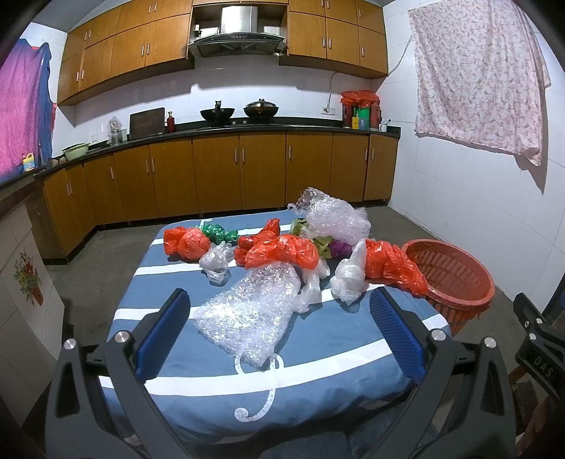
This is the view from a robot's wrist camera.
(1) Pixel (296, 137) from pixel (287, 273), distance, in m?
Solution: 1.55 metres
(2) Is pixel (186, 120) further back in the scene than pixel (434, 190)? (yes/no)
Solution: yes
(3) Estimate, in the real 3D scene, the distance from pixel (287, 214) to pixel (434, 190). Answer in m.
Solution: 1.53 metres
(4) For the log: distance between pixel (441, 107) and pixel (440, 174), in m?
Solution: 0.56 metres
(5) Is pixel (440, 174) more than 3 metres from where the picture was taken? (yes/no)
Solution: no
